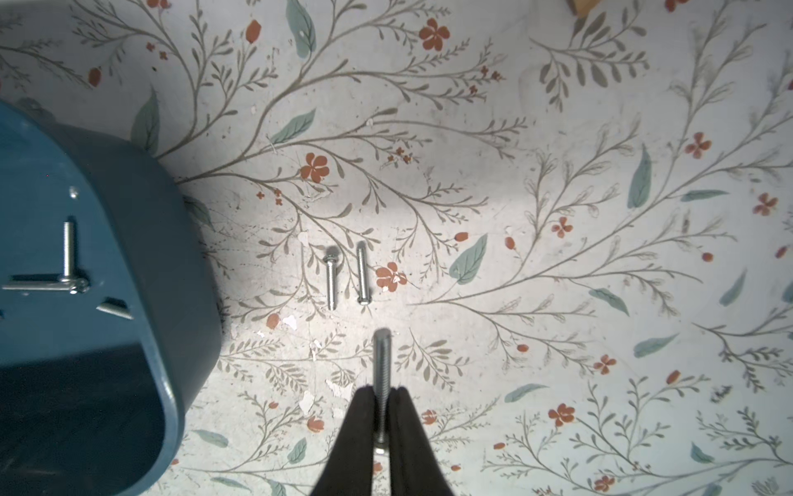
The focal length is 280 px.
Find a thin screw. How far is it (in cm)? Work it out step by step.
Pixel: (328, 259)
Edges: (330, 253), (330, 310)
Span in the image = 310 - 253 = 57 px
Actual span ≈ 3.4 cm
Depth = focal length × actual span / span in the image = 280 × 3.4 / 57 = 16.7 cm
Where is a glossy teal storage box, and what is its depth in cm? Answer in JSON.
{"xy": [103, 377], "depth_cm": 18.1}
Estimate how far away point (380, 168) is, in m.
0.161
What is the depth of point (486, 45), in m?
0.150
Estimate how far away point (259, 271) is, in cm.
17.2
